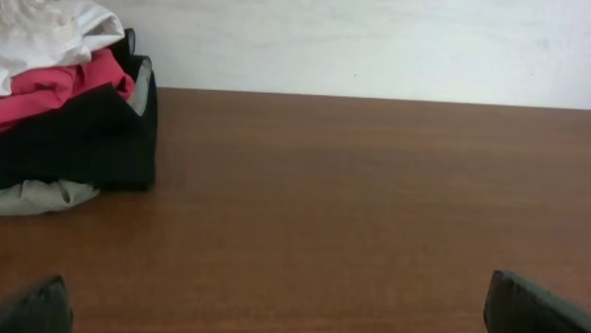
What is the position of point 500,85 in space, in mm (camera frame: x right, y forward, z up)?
(304, 640, 121)

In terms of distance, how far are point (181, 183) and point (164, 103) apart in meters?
0.186

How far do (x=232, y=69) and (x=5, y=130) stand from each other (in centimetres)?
29.9

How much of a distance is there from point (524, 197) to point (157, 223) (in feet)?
1.195

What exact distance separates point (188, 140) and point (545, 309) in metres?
0.446

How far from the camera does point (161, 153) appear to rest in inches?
18.04

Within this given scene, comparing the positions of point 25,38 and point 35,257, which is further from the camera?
point 25,38

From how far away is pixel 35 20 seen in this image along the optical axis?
409 mm

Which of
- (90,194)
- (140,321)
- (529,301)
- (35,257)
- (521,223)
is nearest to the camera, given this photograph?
(529,301)

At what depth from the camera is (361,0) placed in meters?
0.560

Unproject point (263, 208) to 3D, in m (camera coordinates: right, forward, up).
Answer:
(-0.029, 0.398, -0.038)

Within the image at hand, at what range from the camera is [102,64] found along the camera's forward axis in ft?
1.516

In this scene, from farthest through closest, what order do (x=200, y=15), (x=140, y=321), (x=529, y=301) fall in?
(x=200, y=15), (x=140, y=321), (x=529, y=301)

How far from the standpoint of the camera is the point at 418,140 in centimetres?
53.8

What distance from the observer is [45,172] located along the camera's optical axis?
13.66 inches

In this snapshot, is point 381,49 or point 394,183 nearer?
point 394,183

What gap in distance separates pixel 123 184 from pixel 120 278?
0.299ft

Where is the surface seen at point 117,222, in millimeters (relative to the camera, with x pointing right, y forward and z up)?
(-151, 361, -47)

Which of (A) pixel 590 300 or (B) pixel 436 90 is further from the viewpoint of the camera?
(B) pixel 436 90

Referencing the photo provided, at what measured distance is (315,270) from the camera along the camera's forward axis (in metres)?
0.339

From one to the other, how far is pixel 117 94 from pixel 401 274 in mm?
299

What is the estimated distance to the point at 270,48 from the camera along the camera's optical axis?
1.922 feet

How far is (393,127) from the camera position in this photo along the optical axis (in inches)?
22.05
